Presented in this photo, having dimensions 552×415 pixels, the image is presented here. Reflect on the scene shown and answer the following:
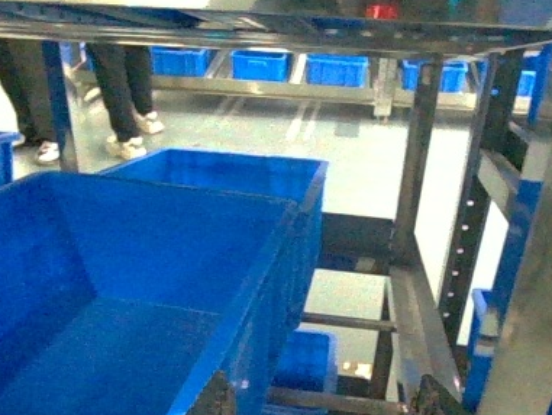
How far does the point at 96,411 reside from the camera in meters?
0.548

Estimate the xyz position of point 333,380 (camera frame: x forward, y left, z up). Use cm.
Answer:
(113.7, -11.6, -34.9)

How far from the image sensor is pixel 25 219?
65.8 centimetres

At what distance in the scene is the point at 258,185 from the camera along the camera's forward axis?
108.6cm

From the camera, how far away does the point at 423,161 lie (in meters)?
1.013

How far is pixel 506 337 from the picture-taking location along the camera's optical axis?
32.1 centimetres

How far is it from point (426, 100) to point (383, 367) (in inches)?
21.38

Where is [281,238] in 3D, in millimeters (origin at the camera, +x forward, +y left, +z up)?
(555, -5, -31)

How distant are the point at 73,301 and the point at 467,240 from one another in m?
0.663

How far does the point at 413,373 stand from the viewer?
709mm

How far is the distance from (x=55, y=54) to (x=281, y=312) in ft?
2.175

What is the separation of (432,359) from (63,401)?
44.0 centimetres

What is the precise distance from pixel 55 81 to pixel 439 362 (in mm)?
801

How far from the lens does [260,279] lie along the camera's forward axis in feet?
1.551

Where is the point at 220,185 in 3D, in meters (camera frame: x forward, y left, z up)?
(1.092, 0.103, 0.039)

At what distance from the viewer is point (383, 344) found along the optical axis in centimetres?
113.2

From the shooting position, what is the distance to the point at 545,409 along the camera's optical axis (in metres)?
0.338
